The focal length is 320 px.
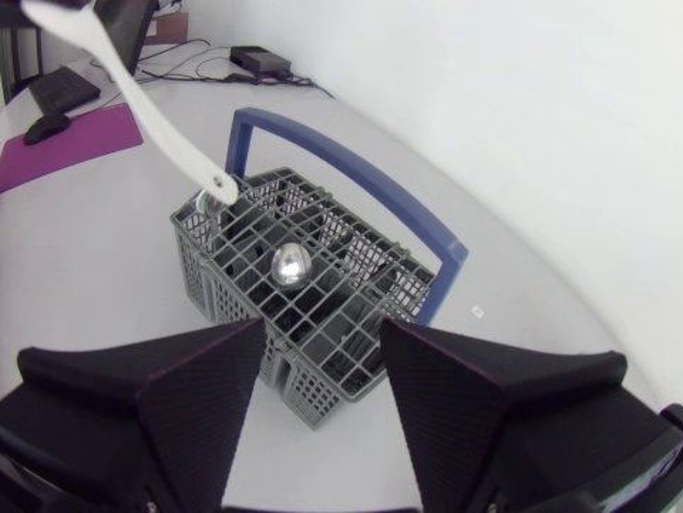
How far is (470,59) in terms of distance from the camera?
0.549 meters

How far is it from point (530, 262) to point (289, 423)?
525 millimetres

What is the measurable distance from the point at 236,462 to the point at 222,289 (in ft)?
0.524

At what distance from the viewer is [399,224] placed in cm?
53.0

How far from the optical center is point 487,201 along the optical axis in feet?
2.151

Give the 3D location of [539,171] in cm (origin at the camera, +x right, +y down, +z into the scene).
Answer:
(39.4, -16.1, 53.8)

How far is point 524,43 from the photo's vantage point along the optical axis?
0.449 m

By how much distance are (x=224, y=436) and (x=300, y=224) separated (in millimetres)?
222

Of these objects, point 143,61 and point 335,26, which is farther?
point 143,61

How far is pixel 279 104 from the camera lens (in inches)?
29.90

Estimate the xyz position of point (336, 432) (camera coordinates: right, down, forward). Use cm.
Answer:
(-0.3, 17.1, 28.3)

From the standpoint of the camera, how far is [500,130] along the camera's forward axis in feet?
1.872

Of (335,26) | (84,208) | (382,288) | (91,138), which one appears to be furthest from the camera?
(335,26)

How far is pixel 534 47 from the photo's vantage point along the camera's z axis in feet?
1.441

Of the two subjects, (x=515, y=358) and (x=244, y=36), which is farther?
(x=244, y=36)

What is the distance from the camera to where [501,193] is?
0.622m

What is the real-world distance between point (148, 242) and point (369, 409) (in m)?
0.337

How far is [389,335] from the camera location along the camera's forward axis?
0.360 feet

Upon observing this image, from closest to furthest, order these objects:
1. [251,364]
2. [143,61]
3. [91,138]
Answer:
[251,364] < [91,138] < [143,61]

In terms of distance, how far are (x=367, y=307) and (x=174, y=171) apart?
42.3cm

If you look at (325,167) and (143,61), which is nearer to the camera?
(325,167)

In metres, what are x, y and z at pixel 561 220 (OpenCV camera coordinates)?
(0.439, -0.066, 0.536)

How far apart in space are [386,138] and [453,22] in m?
0.336
